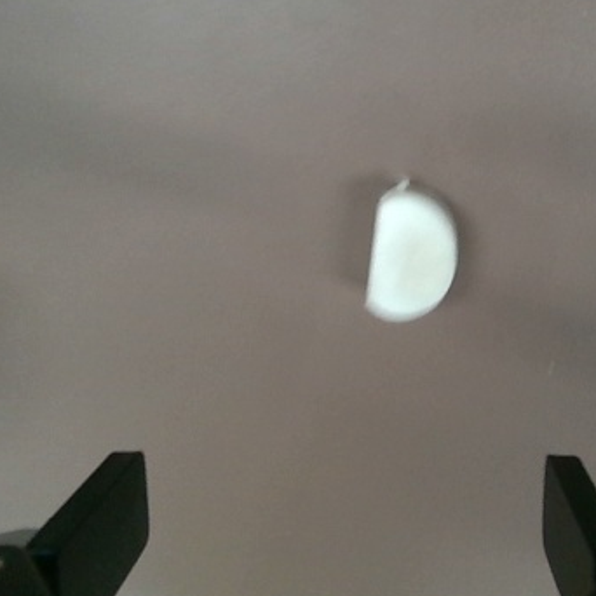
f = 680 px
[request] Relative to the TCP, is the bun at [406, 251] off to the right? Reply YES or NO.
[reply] YES.
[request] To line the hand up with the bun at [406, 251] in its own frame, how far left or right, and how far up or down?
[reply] Right 0.8 inches and up 1.6 inches.
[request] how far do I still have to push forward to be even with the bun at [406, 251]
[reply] Roughly 6.6 inches.
